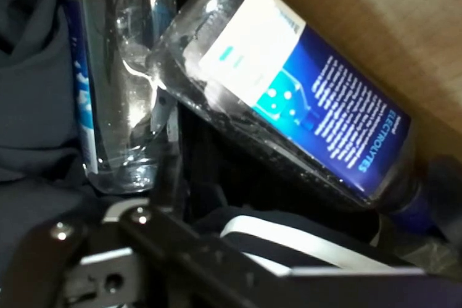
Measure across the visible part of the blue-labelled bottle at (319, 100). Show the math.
True span ≈ 6.4 cm
Endpoints: (265, 163), (351, 65)
Span in the image = √((351 − 265)² + (163 − 65)²) = 130 px
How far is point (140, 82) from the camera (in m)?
0.271
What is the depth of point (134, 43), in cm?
26.2
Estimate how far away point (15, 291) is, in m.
0.089
